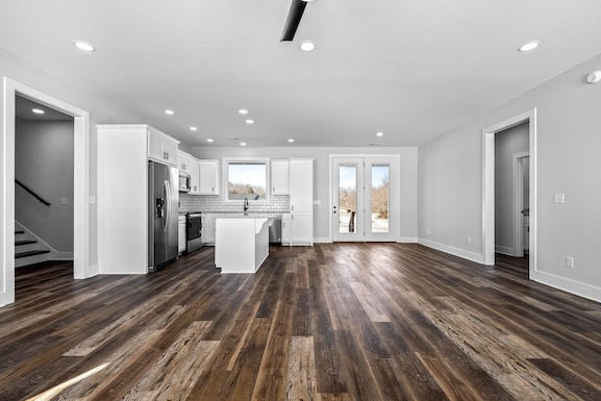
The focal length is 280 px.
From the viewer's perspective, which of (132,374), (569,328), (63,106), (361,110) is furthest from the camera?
(361,110)

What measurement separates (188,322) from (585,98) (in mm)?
4812

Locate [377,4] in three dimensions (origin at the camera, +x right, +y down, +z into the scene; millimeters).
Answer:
(622, -1568, 2286)

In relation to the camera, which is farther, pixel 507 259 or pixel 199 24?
pixel 507 259

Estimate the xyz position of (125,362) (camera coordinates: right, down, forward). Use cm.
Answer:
(-111, 103, 179)

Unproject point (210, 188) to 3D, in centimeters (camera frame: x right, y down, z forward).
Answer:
(-236, -32, 754)

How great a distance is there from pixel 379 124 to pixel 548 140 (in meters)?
2.78

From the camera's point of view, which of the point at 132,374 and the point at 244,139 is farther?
the point at 244,139

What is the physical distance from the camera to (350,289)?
340 cm

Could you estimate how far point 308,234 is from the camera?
24.4ft

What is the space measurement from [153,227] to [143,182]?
0.71 metres

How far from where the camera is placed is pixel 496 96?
422cm

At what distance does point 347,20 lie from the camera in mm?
2490

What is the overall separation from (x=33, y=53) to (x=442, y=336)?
4859 mm

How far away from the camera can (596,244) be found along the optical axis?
9.76 feet

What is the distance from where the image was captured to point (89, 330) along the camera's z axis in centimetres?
230

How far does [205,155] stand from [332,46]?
5.86 metres

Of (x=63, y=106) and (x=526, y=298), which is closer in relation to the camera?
(x=526, y=298)

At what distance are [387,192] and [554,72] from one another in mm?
4831

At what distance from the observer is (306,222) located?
748 centimetres

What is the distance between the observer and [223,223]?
4.43 metres

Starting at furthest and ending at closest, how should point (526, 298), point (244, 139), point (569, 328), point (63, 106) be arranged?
point (244, 139), point (63, 106), point (526, 298), point (569, 328)

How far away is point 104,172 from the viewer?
173 inches
